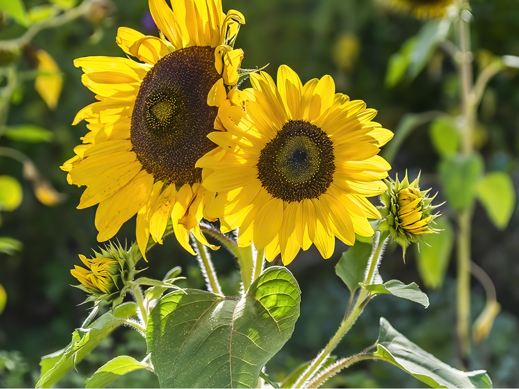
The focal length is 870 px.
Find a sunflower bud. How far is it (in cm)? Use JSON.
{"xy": [407, 212], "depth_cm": 47.7}
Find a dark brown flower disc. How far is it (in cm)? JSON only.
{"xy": [175, 114], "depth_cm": 48.6}
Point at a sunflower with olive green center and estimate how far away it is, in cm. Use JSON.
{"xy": [157, 114], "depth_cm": 49.0}
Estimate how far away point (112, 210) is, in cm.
49.9
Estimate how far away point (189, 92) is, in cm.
48.7
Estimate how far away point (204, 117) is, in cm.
48.4
